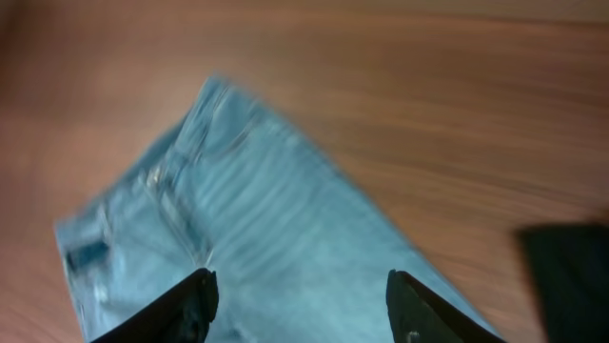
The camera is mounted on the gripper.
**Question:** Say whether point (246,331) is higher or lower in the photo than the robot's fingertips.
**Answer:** lower

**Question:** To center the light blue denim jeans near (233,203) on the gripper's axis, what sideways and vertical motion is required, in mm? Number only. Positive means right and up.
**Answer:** [-99, -153]

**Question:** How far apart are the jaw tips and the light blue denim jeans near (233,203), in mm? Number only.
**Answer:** 357

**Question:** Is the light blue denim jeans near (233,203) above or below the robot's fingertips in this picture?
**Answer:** above

